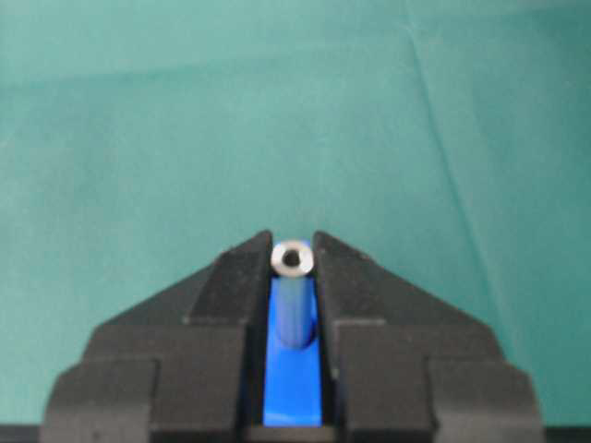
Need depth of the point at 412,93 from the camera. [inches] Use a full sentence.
The image puts the point at 412,93 at a depth of 11.7 in.
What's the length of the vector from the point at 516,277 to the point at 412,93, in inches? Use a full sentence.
The distance from the point at 516,277 to the point at 412,93 is 4.1 in.
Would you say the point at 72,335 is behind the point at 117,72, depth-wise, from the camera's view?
No
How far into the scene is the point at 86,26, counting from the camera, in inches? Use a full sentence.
The point at 86,26 is at a depth of 12.7 in.
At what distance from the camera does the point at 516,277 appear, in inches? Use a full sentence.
Measured from the camera, the point at 516,277 is 10.0 in away.
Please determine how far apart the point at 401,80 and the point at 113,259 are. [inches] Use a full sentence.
In the real scene, the point at 401,80 and the point at 113,259 are separated by 6.5 in, point to point.
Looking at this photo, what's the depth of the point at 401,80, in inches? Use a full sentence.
The estimated depth of the point at 401,80 from the camera is 11.8 in.
